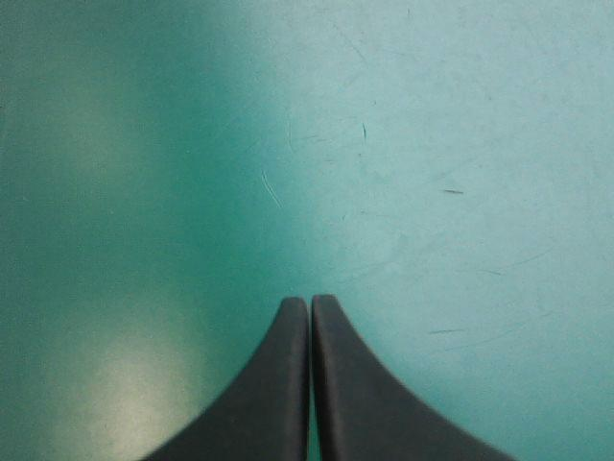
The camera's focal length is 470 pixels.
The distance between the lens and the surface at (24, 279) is 9 inches.
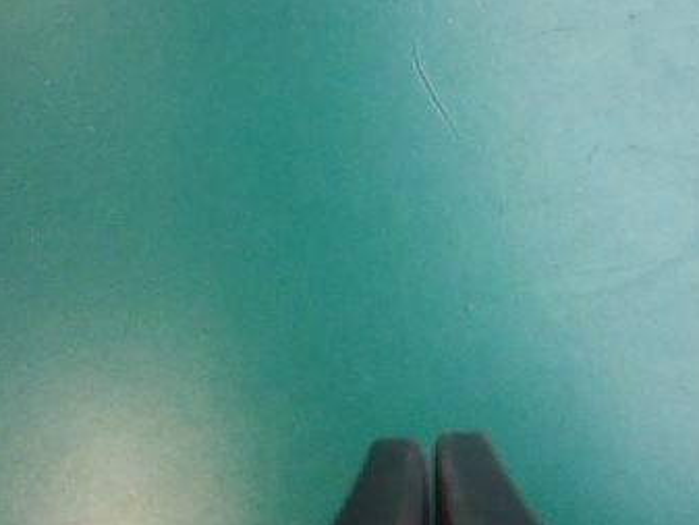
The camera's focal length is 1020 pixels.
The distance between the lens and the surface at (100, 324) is 9 inches.
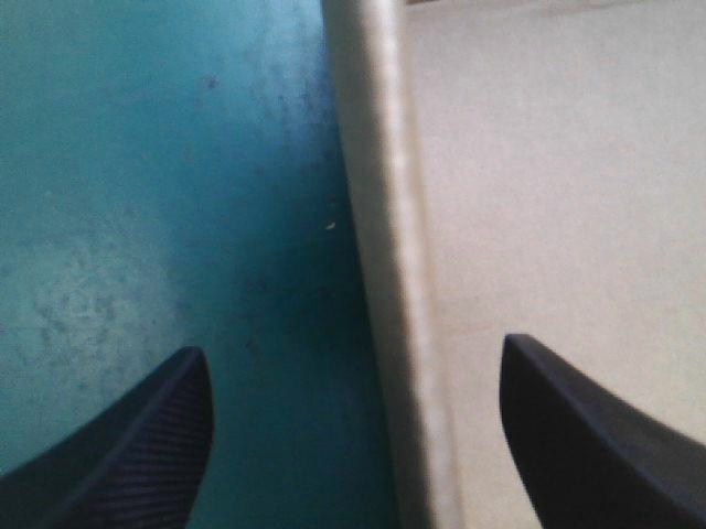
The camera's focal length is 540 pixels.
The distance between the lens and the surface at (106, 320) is 6 inches.
